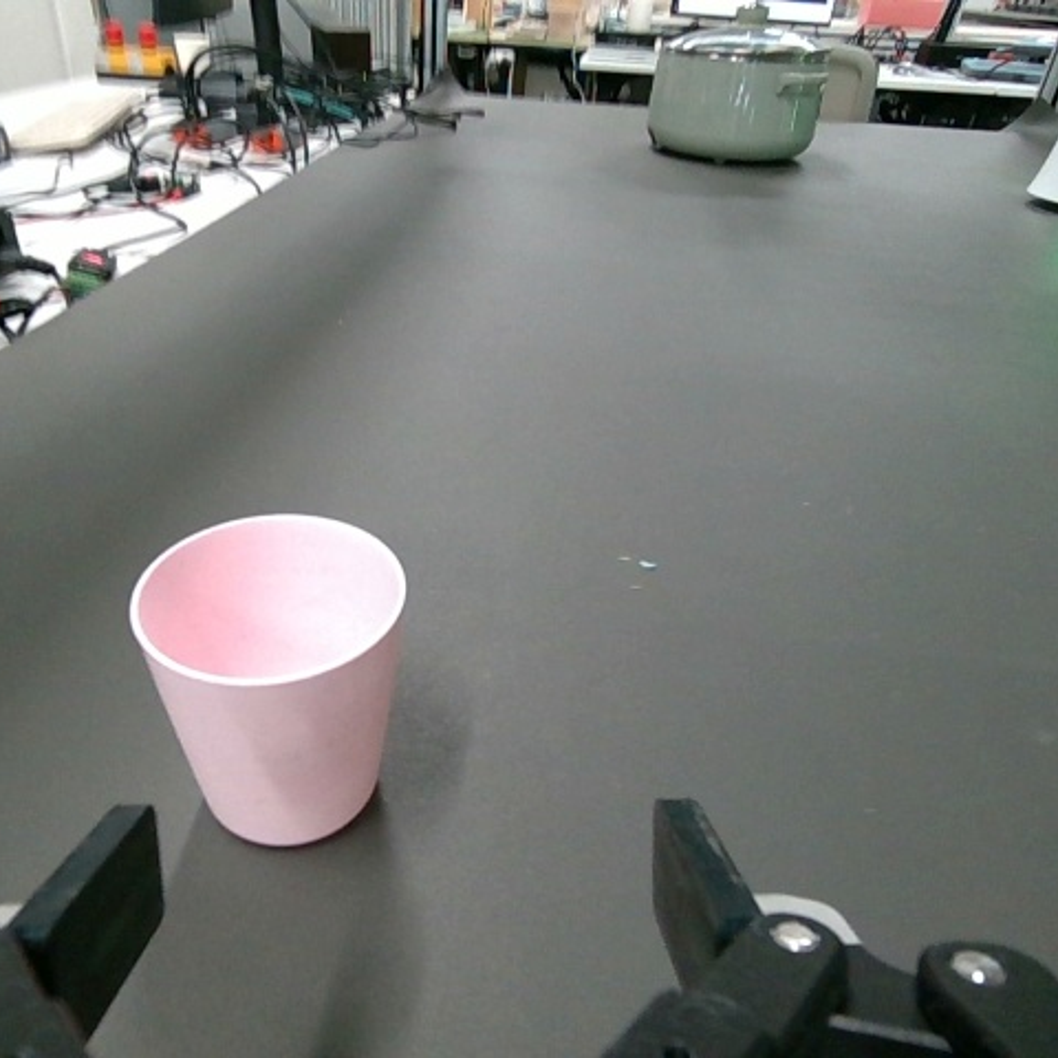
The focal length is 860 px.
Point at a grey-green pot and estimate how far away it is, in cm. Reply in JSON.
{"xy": [739, 100], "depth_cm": 115.5}
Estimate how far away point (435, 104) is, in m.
1.552
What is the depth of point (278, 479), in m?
0.453
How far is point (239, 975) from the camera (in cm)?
23.4
